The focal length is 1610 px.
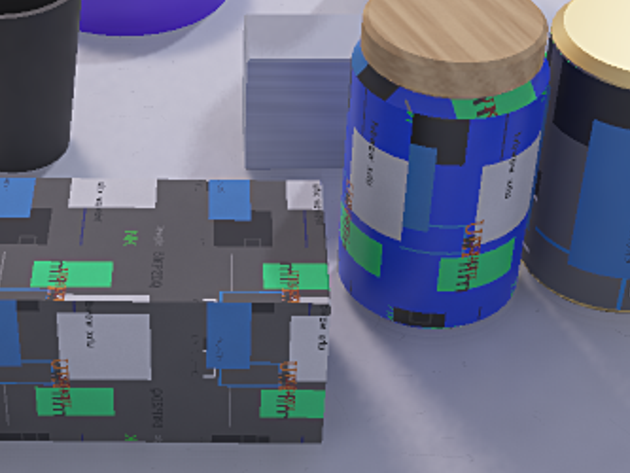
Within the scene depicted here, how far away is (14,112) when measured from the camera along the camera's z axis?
674 mm

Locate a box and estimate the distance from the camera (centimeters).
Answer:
(93, 307), 53.3 centimeters

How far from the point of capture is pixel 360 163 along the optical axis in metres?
0.59

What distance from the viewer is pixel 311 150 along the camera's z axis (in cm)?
70.2

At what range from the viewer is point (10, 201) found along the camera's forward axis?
22.55 inches

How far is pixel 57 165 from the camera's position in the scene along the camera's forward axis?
70.3 centimetres

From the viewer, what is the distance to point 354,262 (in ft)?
2.04
